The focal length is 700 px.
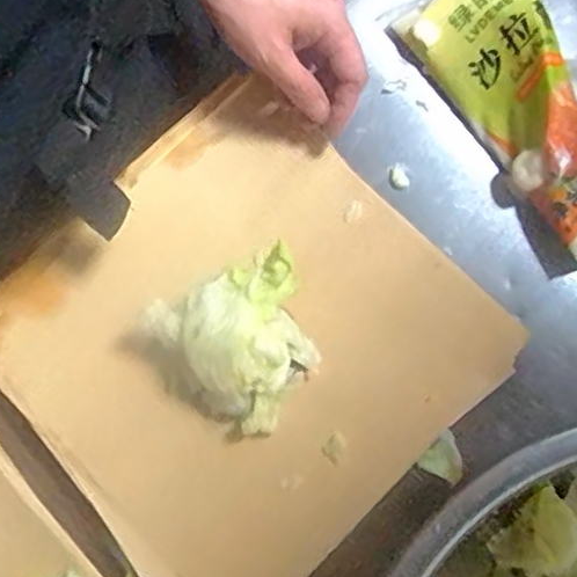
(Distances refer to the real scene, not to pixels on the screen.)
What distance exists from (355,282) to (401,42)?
20.5 centimetres

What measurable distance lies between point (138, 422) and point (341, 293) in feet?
0.587

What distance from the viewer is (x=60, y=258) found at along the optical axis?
21.53 inches

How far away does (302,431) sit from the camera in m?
0.517

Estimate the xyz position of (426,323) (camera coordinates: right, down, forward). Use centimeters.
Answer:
(10.3, 2.6, 51.3)

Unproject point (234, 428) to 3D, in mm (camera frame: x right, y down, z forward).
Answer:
(-39, 103, 524)

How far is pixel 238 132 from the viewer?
56.3 cm

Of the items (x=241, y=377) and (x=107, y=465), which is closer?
(x=241, y=377)

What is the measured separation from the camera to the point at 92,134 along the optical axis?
0.428 metres

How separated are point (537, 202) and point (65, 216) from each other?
332 millimetres

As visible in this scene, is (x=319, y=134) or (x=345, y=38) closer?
(x=345, y=38)

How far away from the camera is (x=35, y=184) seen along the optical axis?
41.6 centimetres

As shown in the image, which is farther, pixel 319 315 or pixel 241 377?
pixel 319 315

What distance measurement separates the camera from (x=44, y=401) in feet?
1.758

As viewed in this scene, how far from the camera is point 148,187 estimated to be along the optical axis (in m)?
0.558

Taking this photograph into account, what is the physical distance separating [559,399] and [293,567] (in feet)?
0.751

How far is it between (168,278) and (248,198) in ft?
0.288

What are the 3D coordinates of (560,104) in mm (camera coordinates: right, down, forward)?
(196, -132, 488)

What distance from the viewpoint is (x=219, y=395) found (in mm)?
486

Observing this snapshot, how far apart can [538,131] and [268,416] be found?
0.944 feet

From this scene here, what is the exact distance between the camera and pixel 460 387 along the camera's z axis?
0.498 metres
